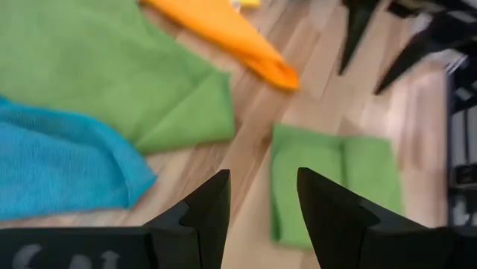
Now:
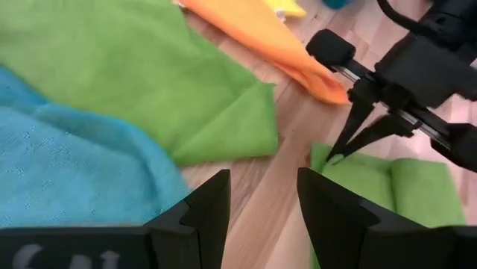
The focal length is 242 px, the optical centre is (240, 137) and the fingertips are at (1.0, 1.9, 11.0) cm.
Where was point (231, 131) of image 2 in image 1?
[191, 119]
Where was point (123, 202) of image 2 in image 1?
[91, 190]
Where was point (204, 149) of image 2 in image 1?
[166, 137]
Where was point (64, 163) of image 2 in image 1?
[29, 158]
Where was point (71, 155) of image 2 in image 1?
[36, 150]
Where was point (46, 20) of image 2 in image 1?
out of view
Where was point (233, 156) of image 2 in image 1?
[194, 142]
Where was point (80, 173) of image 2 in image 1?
[47, 166]
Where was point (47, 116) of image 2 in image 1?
[9, 115]
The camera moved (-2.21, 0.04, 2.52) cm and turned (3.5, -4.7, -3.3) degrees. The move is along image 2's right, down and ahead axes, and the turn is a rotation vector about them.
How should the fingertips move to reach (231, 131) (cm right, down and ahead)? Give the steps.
Same point in image 1: (191, 119)
Lens distortion: small
Without the rotation = (191, 119) rotated by (-3.5, 4.7, 3.3) degrees = (212, 132)
Disparity in x = 212 − 231 = -19 px
Pixels from centre = 212 − 240 = -28 px
Depth = (focal length × move right − pixels from centre × move ahead) ÷ disparity = (242 × (-2.21) − (-28) × 2.52) ÷ (-19) = (-534.82 − (-70.56)) ÷ (-19) = -464.26 ÷ (-19) = 24.4 cm
Right of the camera = (x − centre x) × depth ÷ focal length = (231 − 240) × 24.4 ÷ 242 = -0.9 cm
Down from the camera = (y − centre y) × depth ÷ focal length = (131 − 137) × 24.4 ÷ 242 = -0.6 cm
Offset = (right, down, depth) − fingertips = (-0.9, -0.6, 24.4) − (1.0, 1.9, 11.0) = (-1.9, -2.5, 13.4) cm
Between the fingers? no
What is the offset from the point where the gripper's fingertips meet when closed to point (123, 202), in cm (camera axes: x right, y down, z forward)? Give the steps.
Same point in image 1: (91, 190)
Lens distortion: small
Without the rotation = (91, 190) rotated by (-3.5, 4.7, 3.3) degrees = (112, 195)
Disparity in x = 112 − 123 = -11 px
Pixels from centre = 112 − 240 = -128 px
Depth = (focal length × move right − pixels from centre × move ahead) ÷ disparity = (242 × (-2.21) − (-128) × 2.52) ÷ (-11) = (-534.82 − (-322.56)) ÷ (-11) = -212.26 ÷ (-11) = 19.3 cm
Right of the camera = (x − centre x) × depth ÷ focal length = (123 − 240) × 19.3 ÷ 242 = -9.3 cm
Down from the camera = (y − centre y) × depth ÷ focal length = (202 − 137) × 19.3 ÷ 242 = 5.2 cm
Offset = (right, down, depth) − fingertips = (-9.3, 5.2, 19.3) − (1.0, 1.9, 11.0) = (-10.3, 3.3, 8.3) cm
Between the fingers? no
